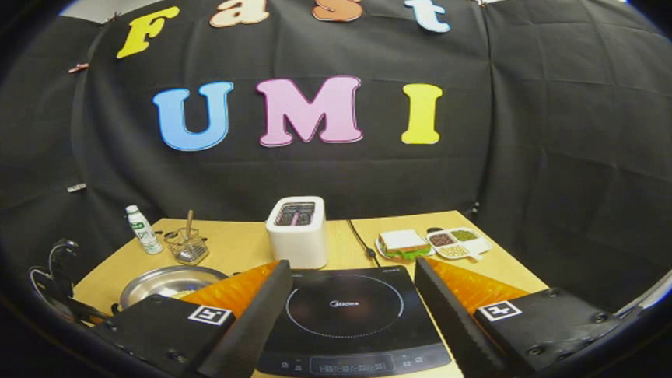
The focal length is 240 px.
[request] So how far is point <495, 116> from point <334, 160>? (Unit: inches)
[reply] Close to 29.6 inches.
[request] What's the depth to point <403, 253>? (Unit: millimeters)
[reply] Close to 546 millimeters.
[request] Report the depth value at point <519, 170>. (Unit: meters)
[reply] I'd estimate 0.763 meters.
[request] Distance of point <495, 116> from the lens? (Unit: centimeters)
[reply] It's roughly 81.0 centimeters from the lens.
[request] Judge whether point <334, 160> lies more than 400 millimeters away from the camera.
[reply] yes
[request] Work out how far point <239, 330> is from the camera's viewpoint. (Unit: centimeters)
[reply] I'd estimate 6.5 centimeters.
